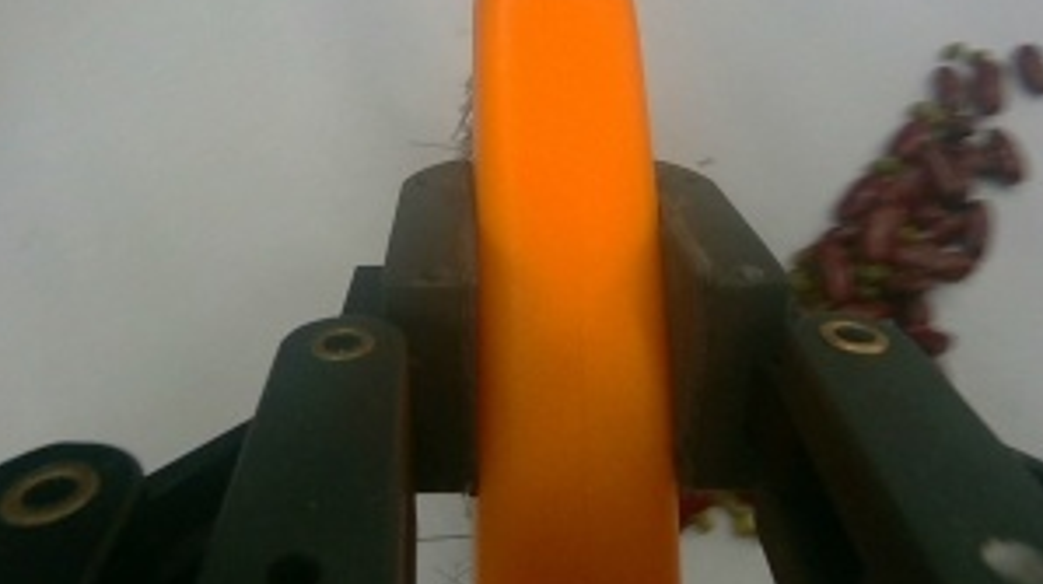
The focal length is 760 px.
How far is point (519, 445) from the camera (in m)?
0.08
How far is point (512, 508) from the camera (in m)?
0.07
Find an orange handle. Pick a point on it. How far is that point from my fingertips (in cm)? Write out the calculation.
Where the fingertips would meet: at (555, 278), depth ≈ 11.2 cm
Orange handle: at (575, 522), depth ≈ 7.4 cm
Ahead = object depth − fingertip depth = 7.4 − 11.2 = -3.8 cm
Right of the fingertips ≈ -0.1 cm
Down from the fingertips ≈ 2.2 cm
Total distance = √(ahead² + right² + down²) = √((-3.8)² + (-0.1)² + 2.2²) = 4.4 cm
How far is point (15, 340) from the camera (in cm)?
20.4
